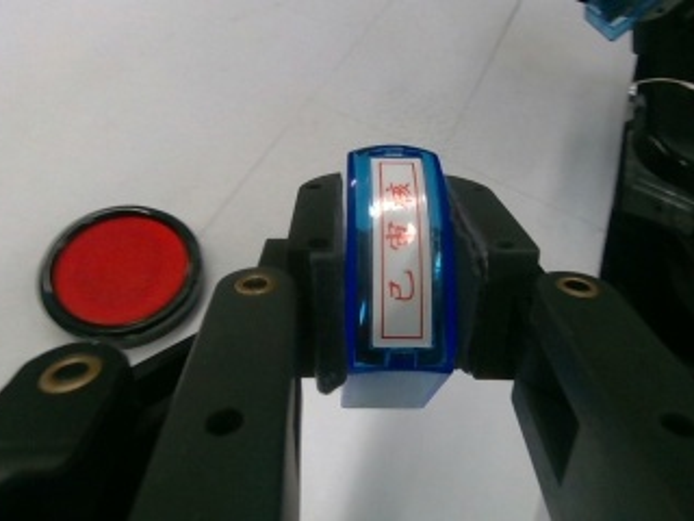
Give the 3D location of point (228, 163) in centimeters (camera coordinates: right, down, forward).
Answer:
(-6.6, -5.4, 26.6)

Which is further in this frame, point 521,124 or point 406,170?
point 521,124

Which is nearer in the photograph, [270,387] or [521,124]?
[270,387]

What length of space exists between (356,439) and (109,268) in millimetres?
132

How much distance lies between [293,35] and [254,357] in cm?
32.3

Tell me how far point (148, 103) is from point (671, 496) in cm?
30.6

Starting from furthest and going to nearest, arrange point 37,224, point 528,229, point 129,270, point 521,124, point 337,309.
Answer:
point 521,124 > point 528,229 > point 37,224 > point 129,270 > point 337,309

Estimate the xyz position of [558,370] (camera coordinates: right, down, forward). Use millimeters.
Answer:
(31, 16, 69)

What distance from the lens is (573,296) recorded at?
76mm

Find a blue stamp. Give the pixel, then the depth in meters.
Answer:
[397,270], 0.088 meters

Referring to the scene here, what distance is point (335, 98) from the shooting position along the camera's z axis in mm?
306

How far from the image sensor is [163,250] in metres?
0.220

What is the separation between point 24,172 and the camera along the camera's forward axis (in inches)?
9.74

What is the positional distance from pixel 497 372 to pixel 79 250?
0.196 m

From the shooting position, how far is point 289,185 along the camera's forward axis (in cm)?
26.4

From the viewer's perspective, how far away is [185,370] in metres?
0.061

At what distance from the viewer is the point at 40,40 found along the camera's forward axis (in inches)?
11.85

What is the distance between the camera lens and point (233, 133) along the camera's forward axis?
0.916ft
